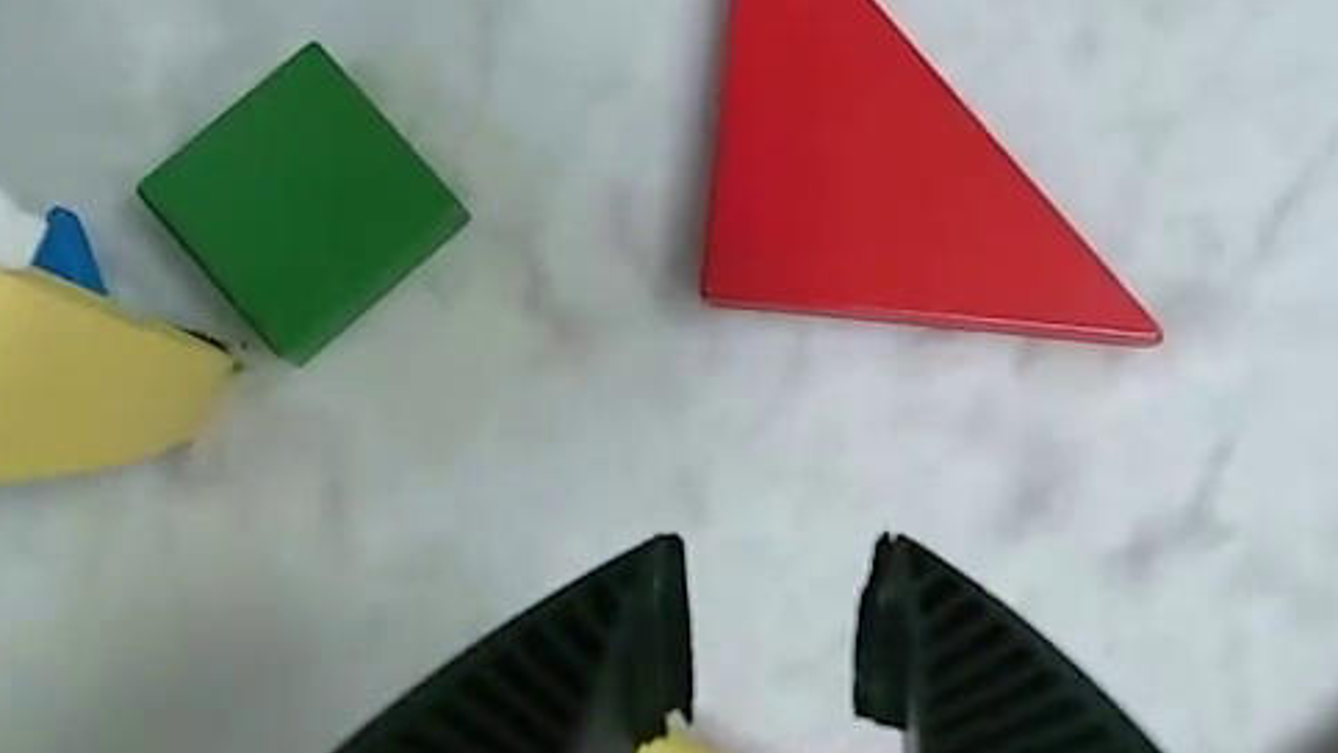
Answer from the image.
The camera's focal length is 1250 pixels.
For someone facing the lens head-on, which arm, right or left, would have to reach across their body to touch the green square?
left
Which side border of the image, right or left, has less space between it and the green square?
left
